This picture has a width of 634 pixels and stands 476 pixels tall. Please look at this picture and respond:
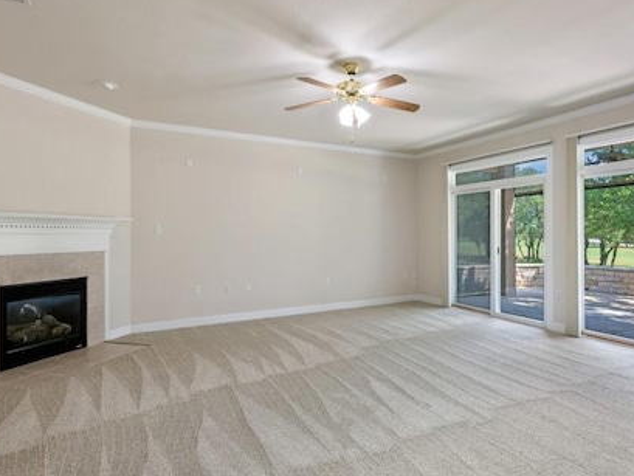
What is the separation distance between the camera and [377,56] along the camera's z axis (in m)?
3.44

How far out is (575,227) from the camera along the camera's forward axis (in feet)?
16.2

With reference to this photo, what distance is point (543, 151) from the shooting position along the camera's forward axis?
17.4ft

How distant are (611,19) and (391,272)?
5.39 m

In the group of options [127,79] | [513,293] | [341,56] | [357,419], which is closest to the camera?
[357,419]

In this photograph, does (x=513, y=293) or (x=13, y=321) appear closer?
(x=13, y=321)

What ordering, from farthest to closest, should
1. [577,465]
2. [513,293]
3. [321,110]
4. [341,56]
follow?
[513,293]
[321,110]
[341,56]
[577,465]

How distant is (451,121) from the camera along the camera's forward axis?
214 inches

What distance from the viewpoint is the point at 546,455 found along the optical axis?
2331 millimetres

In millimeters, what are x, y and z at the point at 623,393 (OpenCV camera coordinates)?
(2549, 1283, 3141)

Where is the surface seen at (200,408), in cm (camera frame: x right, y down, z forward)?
(-86, 130, 318)

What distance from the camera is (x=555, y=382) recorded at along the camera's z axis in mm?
3426

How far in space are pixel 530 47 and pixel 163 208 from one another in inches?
190

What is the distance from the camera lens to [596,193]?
4.79 metres

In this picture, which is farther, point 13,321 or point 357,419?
point 13,321

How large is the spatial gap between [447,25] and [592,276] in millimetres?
3905

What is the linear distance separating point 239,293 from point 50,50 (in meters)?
3.79

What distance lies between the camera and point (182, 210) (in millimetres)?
5940

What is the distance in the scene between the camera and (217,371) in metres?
4.01

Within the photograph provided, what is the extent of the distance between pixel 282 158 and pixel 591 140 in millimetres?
4340

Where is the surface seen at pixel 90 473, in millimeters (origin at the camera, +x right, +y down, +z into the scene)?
(-1242, 1311, 2384)

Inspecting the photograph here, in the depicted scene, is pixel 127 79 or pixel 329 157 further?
pixel 329 157

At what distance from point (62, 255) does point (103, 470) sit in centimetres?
312
